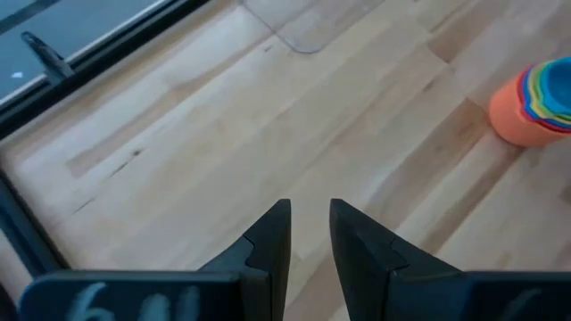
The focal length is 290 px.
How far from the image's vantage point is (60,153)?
314 mm

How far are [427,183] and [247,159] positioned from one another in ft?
0.658

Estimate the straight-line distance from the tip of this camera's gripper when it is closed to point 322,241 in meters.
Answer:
0.198

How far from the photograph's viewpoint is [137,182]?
1.011 feet

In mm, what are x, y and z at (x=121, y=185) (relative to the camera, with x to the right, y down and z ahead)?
(-177, 24, 306)

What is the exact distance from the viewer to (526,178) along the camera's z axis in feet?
1.057

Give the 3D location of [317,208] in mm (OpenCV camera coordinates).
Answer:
(31, 48, 306)

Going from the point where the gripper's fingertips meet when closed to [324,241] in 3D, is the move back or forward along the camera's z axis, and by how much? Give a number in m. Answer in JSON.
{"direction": "forward", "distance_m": 0.187}

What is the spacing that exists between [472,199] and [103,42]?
45.9cm

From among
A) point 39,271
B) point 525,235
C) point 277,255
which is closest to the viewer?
point 277,255

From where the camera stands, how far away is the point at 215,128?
0.328m

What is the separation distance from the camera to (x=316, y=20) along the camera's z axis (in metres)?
0.375

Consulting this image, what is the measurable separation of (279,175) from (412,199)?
0.480 feet

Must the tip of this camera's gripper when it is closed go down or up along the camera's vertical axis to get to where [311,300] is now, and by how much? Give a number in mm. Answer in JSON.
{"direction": "down", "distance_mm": 115}

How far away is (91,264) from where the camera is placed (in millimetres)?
283

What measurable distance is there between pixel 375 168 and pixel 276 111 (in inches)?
5.13

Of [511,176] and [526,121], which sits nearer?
[526,121]

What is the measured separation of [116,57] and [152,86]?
0.058 meters

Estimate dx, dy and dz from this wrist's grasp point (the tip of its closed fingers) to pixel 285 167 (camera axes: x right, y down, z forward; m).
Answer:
(-0.013, -0.015, 0.209)

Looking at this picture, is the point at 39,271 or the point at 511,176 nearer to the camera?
the point at 39,271

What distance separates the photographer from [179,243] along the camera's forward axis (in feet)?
0.956

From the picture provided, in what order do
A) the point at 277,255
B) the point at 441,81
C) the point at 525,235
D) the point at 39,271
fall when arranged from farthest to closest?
the point at 441,81, the point at 525,235, the point at 39,271, the point at 277,255

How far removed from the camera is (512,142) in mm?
325

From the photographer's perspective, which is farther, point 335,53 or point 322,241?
point 335,53

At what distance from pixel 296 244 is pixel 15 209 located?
28.3 cm

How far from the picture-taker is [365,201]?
0.309 m

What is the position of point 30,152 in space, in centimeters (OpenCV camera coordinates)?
(-28.2, -1.1, 31.3)
